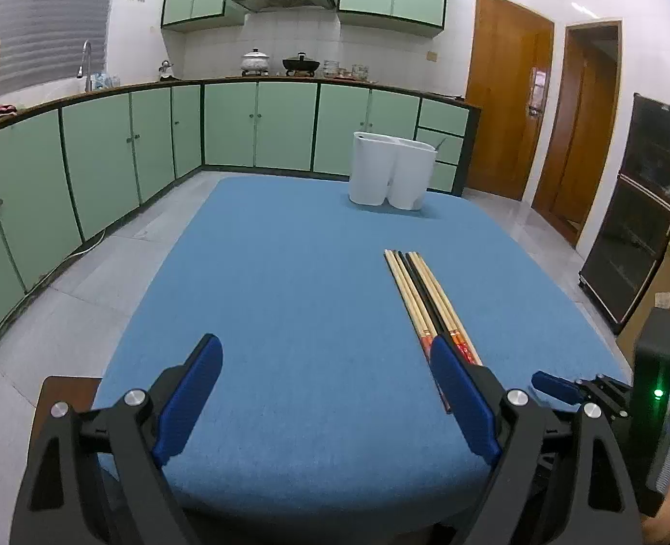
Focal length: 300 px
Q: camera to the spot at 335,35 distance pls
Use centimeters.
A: About 198.1 cm.
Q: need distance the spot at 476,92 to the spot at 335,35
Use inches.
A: About 54.3 in.
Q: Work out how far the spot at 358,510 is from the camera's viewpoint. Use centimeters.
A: About 14.2 cm.
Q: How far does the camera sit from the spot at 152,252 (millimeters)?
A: About 1200 mm.
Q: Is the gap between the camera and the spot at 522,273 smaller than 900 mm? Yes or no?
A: Yes.
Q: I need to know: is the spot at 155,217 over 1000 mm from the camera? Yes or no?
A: Yes.
